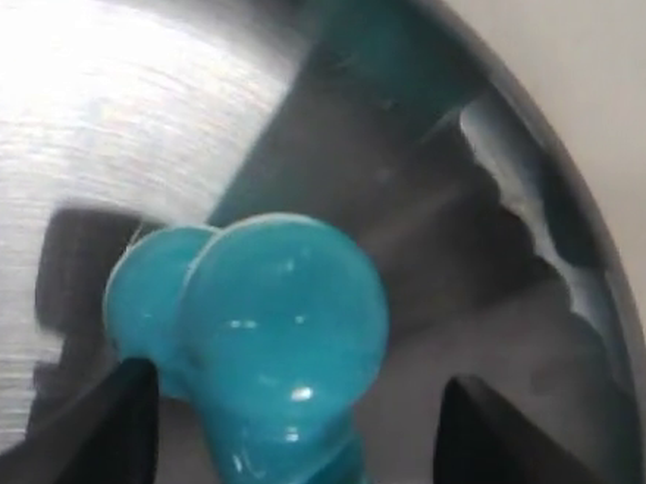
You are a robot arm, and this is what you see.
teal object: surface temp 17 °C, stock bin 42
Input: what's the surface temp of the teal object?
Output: The teal object's surface temp is 17 °C.
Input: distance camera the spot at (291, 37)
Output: 5.3 inches.
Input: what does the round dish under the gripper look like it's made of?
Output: It looks like shiny metal, probably stainless steel.
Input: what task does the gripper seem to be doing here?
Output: Probably picking up or placing a teal object
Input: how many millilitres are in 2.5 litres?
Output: 2.5 litres is 2500 millilitres.
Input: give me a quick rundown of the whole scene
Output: A glossy teal object with rounded, bulbous parts is in view over a shiny round metal dish, with dark gripper fingertips at the bottom edge. The dish reflects dark and teal shapes, and a pale surface shows beyond its rim. The image is fairly blurry.
